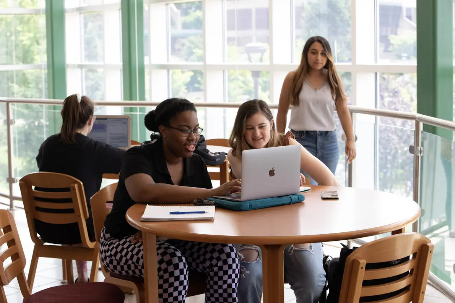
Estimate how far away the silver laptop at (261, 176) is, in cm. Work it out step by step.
Edges: (230, 196), (301, 147)
Actual span ≈ 34.4 cm
Span in the image = √((301 − 230)² + (196 − 147)²) = 86 px
Focal length ≈ 970 px
Distance from the camera = focal length × actual span / span in the image = 970 × 34.4 / 86 = 388.0 cm
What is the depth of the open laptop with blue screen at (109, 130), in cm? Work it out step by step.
Edges: (87, 135), (130, 135)
Actual span ≈ 33.4 cm
Span in the image = 130 − 87 = 43 px
Distance from the camera = focal length × actual span / span in the image = 970 × 33.4 / 43 = 753.4 cm
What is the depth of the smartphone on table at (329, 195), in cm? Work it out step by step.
Edges: (320, 195), (338, 195)
Actual span ≈ 7.8 cm
Span in the image = 338 − 320 = 18 px
Distance from the camera = focal length × actual span / span in the image = 970 × 7.8 / 18 = 420.3 cm
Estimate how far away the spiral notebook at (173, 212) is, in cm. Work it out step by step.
Edges: (143, 213), (214, 213)
Actual span ≈ 27.5 cm
Span in the image = 214 − 143 = 71 px
Distance from the camera = focal length × actual span / span in the image = 970 × 27.5 / 71 = 375.7 cm
